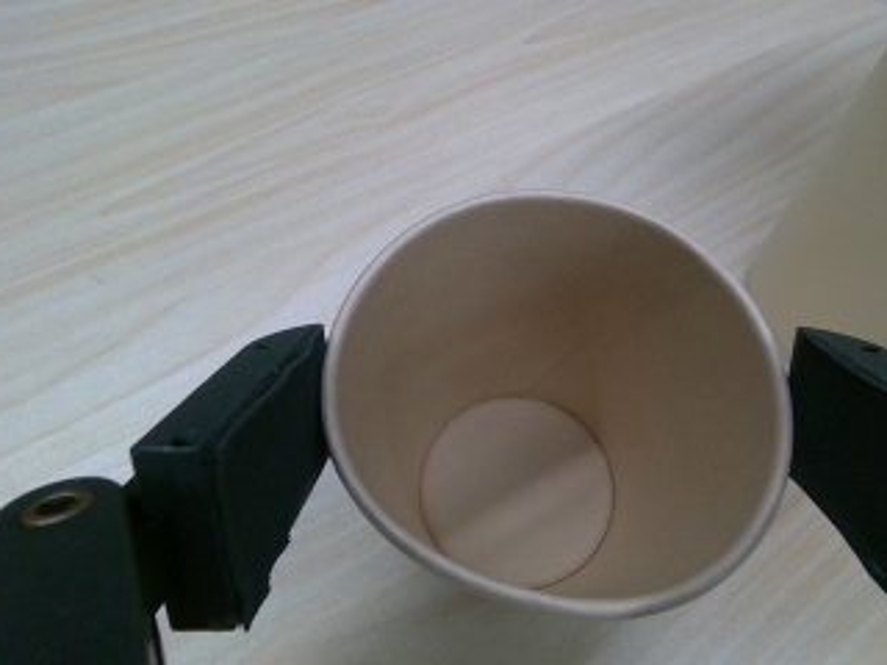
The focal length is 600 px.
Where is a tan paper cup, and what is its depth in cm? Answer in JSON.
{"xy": [558, 419], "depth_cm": 17.4}
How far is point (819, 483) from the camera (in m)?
0.090
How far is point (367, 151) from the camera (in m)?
0.223
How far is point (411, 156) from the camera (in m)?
0.223
